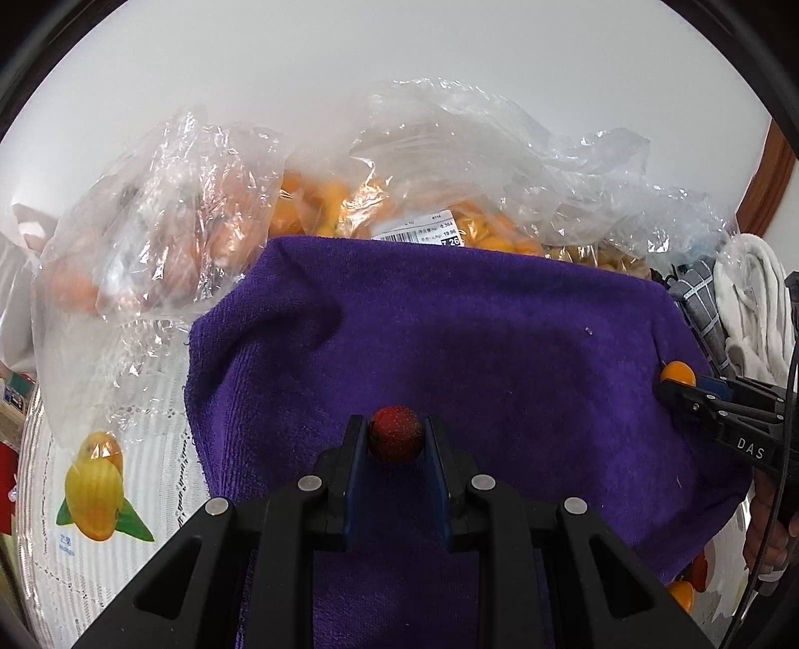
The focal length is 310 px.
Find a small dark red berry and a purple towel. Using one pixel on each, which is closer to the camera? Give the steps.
Small dark red berry: pixel (396, 433), depth ≈ 11.1 cm
Purple towel: pixel (500, 350), depth ≈ 17.3 cm
Comparison: 11.1 < 17.3
Closer to the camera: small dark red berry
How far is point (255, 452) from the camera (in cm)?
9.9
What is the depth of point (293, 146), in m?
0.179
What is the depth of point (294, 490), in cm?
7.3
